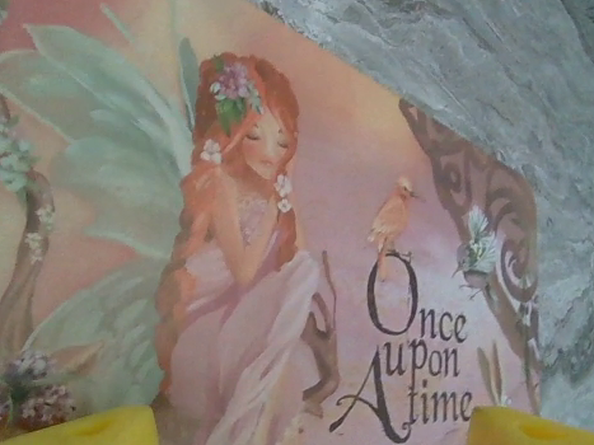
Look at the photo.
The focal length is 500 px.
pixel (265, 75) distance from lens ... 131 mm.
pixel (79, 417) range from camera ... 91 mm.
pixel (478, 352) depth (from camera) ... 189 mm.
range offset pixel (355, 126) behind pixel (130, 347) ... 54 mm.
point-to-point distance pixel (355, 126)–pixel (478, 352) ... 101 mm.
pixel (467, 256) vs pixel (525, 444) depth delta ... 120 mm.
